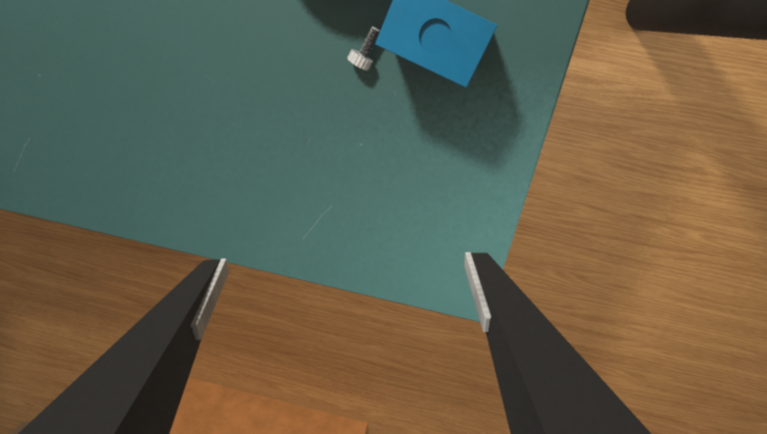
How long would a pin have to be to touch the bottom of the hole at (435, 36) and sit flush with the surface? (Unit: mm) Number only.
3
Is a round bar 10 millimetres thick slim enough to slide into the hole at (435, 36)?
yes
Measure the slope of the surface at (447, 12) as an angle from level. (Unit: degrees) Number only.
0
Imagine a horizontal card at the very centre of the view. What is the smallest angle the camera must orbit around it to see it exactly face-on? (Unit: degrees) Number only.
24
